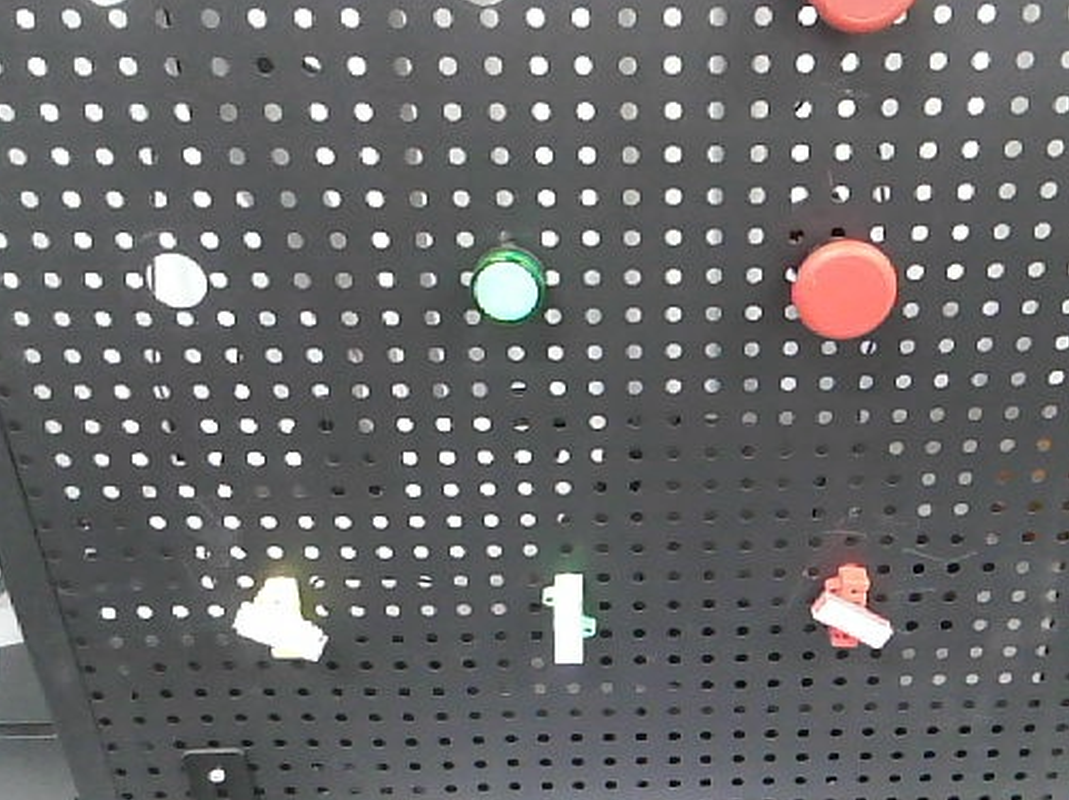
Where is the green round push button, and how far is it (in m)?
(508, 284), 0.393 m
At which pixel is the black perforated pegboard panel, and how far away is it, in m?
(461, 376), 0.423 m
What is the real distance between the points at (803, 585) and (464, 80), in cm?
25.7
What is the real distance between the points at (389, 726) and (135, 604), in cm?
12.8
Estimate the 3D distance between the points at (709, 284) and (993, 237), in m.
0.111
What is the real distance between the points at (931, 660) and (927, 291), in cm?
18.5
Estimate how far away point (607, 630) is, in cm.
48.1
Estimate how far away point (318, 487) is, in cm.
44.6
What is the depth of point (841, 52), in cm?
37.4
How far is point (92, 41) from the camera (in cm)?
36.5
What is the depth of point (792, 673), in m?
0.497
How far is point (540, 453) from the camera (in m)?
0.440
